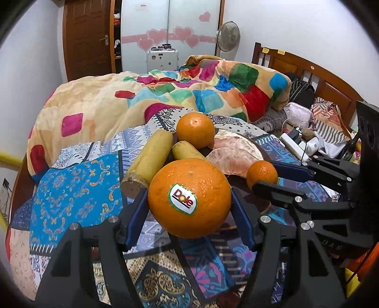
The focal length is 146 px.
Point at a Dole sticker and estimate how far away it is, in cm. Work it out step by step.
Position in the image: (189, 198)
Edge pixels: (168, 191), (196, 208)
Apparent span = sqrt((196 - 168)**2 + (208 - 191)**2) = 33 px
Real span ~ 2.1 cm
Depth = focal length * real span / apparent span = 146 * 2.1 / 33 = 9.3 cm
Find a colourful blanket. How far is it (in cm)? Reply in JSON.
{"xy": [166, 95], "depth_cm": 53.2}
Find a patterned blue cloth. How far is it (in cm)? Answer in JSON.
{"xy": [75, 189], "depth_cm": 17.3}
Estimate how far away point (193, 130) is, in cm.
22.2
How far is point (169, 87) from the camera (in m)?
0.596
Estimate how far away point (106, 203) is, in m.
0.167
